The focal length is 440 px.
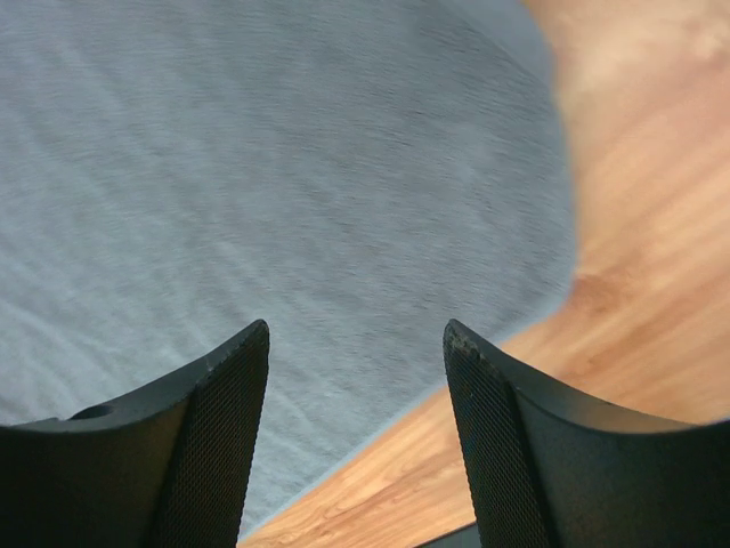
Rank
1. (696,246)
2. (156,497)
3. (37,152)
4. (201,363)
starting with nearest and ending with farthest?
(156,497), (201,363), (696,246), (37,152)

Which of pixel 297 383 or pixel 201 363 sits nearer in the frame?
pixel 201 363

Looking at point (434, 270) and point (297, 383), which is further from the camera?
point (297, 383)

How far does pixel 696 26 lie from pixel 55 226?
37.1 cm

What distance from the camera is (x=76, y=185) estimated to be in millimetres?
281

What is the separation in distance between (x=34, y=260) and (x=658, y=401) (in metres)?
0.432

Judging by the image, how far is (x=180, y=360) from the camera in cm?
34.2

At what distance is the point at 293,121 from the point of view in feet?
0.722

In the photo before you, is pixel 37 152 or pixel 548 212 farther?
pixel 37 152

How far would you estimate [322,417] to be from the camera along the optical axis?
0.330 m

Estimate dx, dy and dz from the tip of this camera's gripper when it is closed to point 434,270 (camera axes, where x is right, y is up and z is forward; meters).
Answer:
(0.042, 0.021, 0.093)

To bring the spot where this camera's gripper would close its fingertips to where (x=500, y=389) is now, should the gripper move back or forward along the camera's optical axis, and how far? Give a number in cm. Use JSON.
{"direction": "back", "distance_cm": 5.7}

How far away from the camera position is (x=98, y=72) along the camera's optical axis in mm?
235

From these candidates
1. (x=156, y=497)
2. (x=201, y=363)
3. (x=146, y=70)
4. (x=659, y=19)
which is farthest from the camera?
(x=146, y=70)

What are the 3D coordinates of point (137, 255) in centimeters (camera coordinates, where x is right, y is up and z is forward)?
(-15.1, 1.1, 29.7)

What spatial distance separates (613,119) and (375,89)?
0.102 meters

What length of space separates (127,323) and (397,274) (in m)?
0.222

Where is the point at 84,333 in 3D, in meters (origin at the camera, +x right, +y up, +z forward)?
(-0.226, -0.051, 0.360)

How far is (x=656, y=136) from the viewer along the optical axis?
181mm

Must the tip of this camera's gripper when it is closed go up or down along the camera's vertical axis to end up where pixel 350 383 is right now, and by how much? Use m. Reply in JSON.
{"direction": "down", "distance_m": 0.056}

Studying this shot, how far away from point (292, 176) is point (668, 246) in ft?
0.611

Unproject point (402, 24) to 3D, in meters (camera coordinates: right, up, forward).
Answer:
(0.018, 0.105, 0.186)

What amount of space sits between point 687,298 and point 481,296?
3.83 inches

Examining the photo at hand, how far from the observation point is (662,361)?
0.233m

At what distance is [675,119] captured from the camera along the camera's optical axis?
6.94 inches

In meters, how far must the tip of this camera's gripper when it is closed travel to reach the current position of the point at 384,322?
0.122

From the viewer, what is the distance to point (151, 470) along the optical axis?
0.066 meters
